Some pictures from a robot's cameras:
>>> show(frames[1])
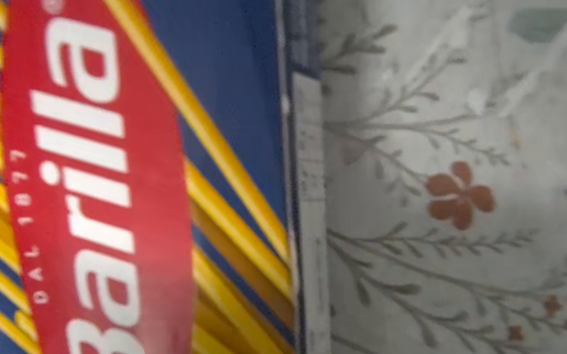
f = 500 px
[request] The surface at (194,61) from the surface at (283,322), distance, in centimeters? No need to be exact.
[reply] Close to 4 centimetres.
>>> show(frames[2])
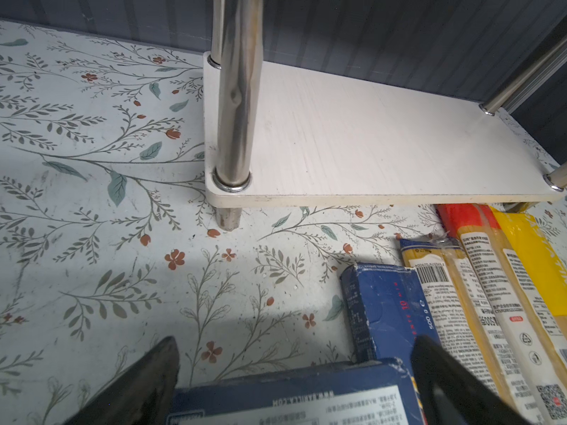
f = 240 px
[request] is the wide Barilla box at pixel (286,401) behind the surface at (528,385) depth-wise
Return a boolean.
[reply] false
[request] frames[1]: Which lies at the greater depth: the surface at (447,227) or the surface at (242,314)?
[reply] The surface at (447,227) is the more distant one.
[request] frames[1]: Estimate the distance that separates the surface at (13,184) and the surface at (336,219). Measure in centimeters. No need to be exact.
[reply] ~6 centimetres
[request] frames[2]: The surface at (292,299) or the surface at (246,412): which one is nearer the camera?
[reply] Pretty sure it's the surface at (246,412).
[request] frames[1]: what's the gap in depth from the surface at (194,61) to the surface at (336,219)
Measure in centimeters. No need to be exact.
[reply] Approximately 3 centimetres.
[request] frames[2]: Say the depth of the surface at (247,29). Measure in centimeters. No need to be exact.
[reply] The depth is 11 centimetres.
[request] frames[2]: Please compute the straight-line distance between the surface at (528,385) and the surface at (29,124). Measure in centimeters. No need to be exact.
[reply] About 53 centimetres apart.
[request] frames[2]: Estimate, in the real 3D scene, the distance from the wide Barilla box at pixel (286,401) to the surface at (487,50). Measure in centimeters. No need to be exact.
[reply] Close to 78 centimetres.
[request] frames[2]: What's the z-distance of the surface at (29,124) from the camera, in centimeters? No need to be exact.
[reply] 25 centimetres from the camera.
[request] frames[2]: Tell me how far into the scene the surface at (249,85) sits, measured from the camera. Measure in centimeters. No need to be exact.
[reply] 13 centimetres, roughly.
